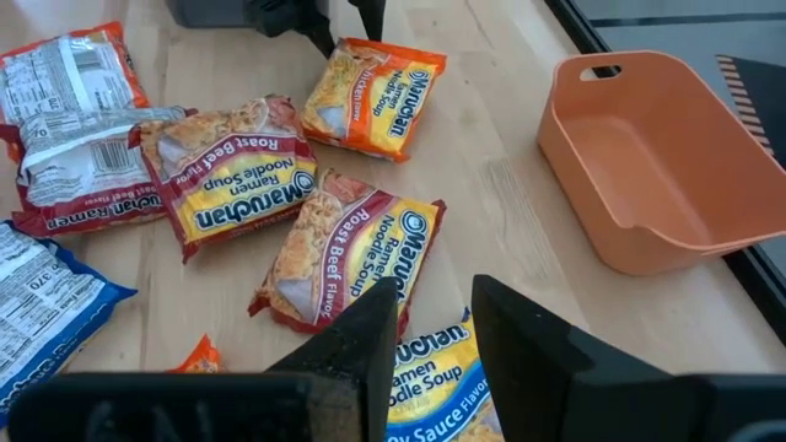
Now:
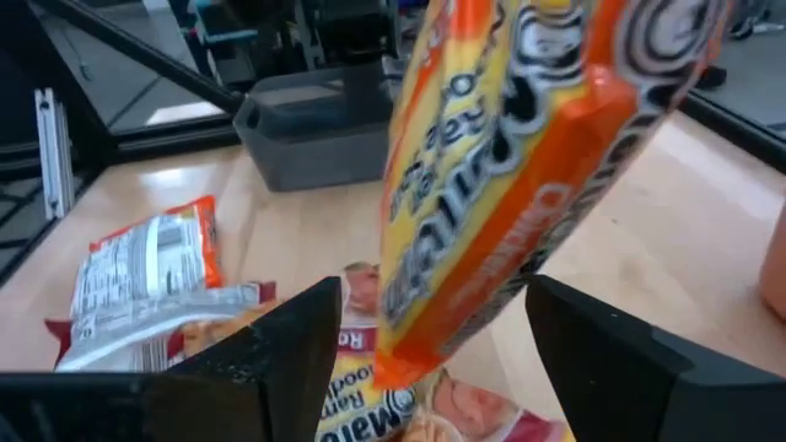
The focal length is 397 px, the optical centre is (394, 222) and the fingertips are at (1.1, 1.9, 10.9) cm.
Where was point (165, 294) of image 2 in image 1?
[99, 109]
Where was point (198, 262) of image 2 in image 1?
[123, 84]
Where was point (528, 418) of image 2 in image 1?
[379, 192]
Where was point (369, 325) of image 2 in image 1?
[283, 136]
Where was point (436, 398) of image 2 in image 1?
[325, 182]
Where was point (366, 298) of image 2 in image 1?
[280, 117]
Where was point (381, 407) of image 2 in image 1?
[290, 184]
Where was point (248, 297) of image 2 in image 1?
[178, 116]
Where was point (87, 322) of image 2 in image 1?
[38, 125]
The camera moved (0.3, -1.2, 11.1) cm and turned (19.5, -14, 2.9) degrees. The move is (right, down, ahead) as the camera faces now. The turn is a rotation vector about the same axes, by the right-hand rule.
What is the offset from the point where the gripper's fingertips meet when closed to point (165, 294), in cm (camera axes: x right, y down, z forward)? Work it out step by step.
In image 1: (99, 109)
Lens distortion: small
With the camera's turn undone = (99, 109) rotated by (-19.5, 14, -2.9) degrees = (233, 263)
Disparity in x = 233 − 165 = 68 px
Pixels from centre = 233 − 394 = -161 px
Depth = (focal length × move right − pixels from centre × move ahead) / disparity = (397 × 0.3 − (-161) × 11.1) / 68 = (119.1 − (-1787.1)) / 68 = 1906.2 / 68 = 28.0 cm
Right of the camera ≈ -16.3 cm
Down from the camera ≈ 5.1 cm
Offset = (right, down, depth) − fingertips = (-16.3, 5.1, 28.0) − (1.1, 1.9, 10.9) = (-17.4, 3.2, 17.1) cm
Between the fingers? no
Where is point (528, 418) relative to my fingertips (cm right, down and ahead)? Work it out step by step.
In image 1: (379, 192)
Lens distortion: small
With the camera's turn undone = (379, 192) rotated by (-19.5, 14, -2.9) degrees = (481, 329)
Disparity in y = 329 − 418 = -89 px
Pixels from centre = 329 − 222 = 107 px
Depth = (focal length × move down − pixels from centre × move ahead) / disparity = (397 × (-1.2) − 107 × 11.1) / (-89) = (-476.4 − 1187.7) / (-89) = -1664.1 / (-89) = 18.7 cm
Right of the camera = (x − centre x) × depth / focal length = (528 − 394) × 18.7 / 397 = 6.3 cm
Down from the camera = (y − centre y) × depth / focal length = (418 − 222) × 18.7 / 397 = 9.2 cm
Offset = (right, down, depth) − fingertips = (6.3, 9.2, 18.7) − (1.1, 1.9, 10.9) = (5.2, 7.3, 7.8) cm
Between the fingers? no
